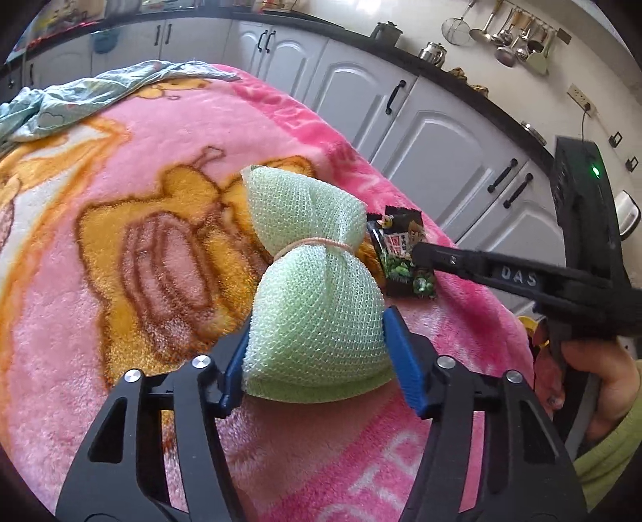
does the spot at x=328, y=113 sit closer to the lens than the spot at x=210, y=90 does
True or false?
False
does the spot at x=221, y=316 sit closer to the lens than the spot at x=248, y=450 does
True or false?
False
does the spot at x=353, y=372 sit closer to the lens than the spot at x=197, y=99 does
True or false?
True
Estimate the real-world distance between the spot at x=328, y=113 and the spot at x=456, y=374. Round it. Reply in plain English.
37 inches
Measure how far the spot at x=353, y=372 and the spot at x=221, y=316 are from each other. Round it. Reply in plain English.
~3 inches
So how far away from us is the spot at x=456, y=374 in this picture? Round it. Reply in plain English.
It's 3 inches away.
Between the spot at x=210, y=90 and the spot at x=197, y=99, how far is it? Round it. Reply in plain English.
Somewhere around 2 inches.
